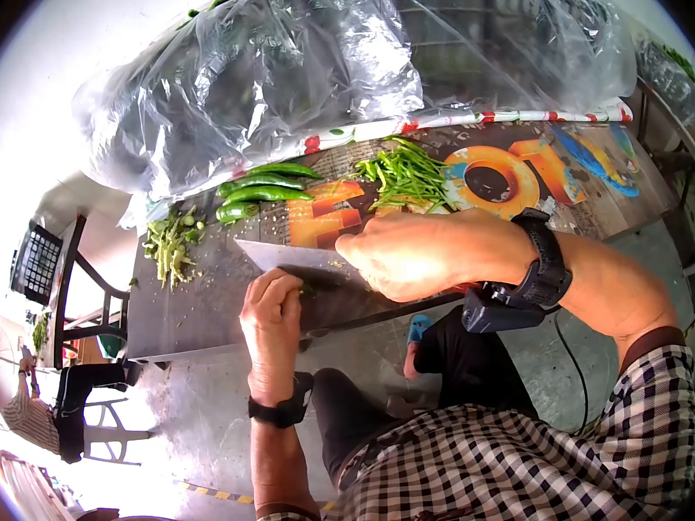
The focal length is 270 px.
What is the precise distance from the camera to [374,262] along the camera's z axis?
190mm

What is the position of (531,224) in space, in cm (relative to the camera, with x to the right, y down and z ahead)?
(12.0, -2.5, 14.4)

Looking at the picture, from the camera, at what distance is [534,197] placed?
0.30 meters

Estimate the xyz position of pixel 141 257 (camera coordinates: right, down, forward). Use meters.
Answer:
(-0.433, -0.009, 0.438)

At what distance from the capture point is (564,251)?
12.8cm

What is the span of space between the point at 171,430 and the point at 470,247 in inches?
64.22

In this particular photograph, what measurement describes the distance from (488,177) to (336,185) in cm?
22.3

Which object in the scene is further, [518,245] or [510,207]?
[510,207]

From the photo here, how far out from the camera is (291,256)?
0.886ft

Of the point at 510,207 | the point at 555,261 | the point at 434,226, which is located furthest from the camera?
the point at 510,207

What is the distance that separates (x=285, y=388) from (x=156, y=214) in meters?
0.46

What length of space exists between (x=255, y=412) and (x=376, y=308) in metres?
0.18

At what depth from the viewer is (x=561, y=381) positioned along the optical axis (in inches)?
28.81

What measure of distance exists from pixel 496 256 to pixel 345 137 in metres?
0.32

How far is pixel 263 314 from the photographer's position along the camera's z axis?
257 millimetres

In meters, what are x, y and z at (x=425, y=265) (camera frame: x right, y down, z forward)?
(0.048, 0.003, 0.162)

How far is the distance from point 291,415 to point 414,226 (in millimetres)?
248

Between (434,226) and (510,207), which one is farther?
(510,207)

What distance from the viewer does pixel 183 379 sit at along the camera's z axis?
109.9 centimetres

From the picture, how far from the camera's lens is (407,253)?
0.555 ft

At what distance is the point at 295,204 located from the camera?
0.38 meters

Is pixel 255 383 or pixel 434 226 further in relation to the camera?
pixel 255 383

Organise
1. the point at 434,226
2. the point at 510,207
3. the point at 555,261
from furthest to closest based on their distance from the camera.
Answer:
1. the point at 510,207
2. the point at 434,226
3. the point at 555,261
